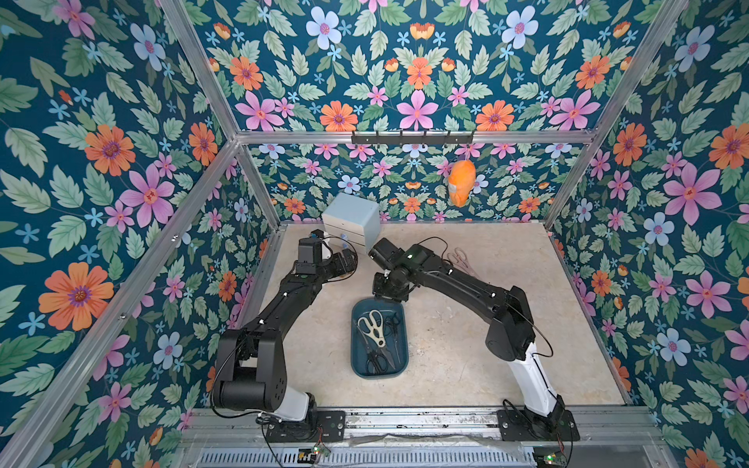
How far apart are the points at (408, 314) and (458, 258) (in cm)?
30.8
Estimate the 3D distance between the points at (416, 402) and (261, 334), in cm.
51.5
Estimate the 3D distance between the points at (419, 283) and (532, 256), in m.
0.69
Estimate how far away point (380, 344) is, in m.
0.88
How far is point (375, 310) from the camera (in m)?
0.94
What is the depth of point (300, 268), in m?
0.70
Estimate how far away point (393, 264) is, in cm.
68.0
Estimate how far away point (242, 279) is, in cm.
104.0
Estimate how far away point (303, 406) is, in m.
0.64
